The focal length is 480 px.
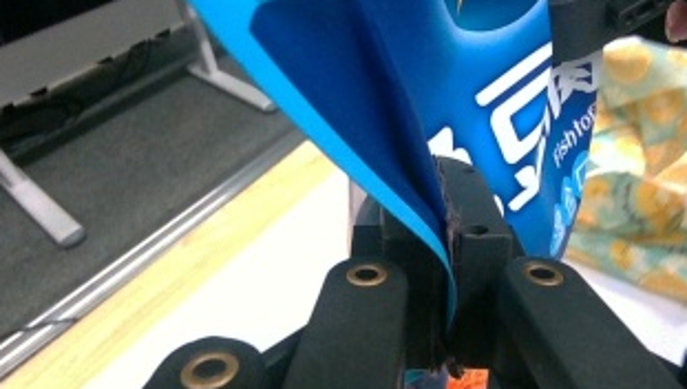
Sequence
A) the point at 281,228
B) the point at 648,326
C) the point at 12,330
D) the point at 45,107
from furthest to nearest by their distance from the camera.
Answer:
the point at 45,107
the point at 12,330
the point at 281,228
the point at 648,326

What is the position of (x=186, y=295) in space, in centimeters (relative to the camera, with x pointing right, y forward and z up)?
(-14.1, 44.7, -9.1)

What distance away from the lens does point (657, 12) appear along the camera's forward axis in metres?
0.131

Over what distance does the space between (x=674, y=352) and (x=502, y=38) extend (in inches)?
13.58

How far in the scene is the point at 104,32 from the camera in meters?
1.585

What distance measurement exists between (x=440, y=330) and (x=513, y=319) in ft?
0.061

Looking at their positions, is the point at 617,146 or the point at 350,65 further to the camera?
the point at 617,146

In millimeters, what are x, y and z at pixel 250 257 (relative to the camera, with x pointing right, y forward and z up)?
(-86, 456, -59)

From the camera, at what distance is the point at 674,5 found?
6.22 inches

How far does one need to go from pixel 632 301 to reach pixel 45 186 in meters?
1.654

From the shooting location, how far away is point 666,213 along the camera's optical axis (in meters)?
0.367

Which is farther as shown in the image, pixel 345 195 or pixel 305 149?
pixel 305 149

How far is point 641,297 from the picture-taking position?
0.376 m

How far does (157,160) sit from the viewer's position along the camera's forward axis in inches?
62.32

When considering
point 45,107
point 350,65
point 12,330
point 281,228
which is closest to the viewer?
point 350,65

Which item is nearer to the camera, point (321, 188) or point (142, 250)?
point (321, 188)

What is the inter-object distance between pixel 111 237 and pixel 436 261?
1.440m

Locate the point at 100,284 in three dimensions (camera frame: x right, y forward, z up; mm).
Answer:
(-607, 1251, -224)

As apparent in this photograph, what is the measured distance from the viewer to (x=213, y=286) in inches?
17.23

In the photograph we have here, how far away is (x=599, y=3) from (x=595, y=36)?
0.034 ft

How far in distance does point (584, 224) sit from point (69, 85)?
2.088 m

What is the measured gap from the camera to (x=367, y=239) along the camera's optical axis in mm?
91

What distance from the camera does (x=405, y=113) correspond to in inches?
2.72
